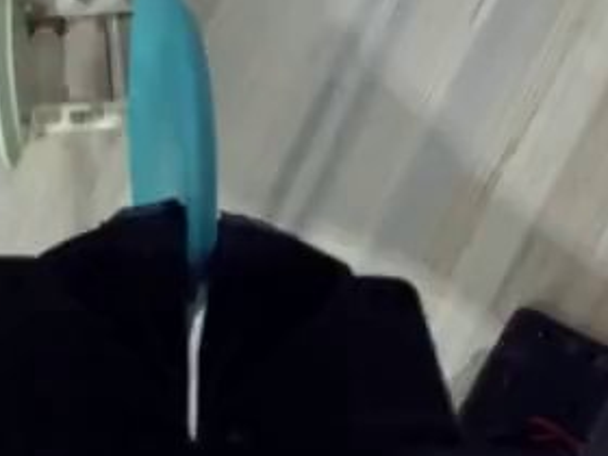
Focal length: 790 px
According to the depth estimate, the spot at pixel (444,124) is 0.48 meters from the camera.
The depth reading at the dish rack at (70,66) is 0.45 meters.
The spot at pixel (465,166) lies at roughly 0.49 meters from the camera.
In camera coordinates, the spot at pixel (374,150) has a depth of 0.48 meters.
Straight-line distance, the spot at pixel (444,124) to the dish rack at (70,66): 0.22 meters.
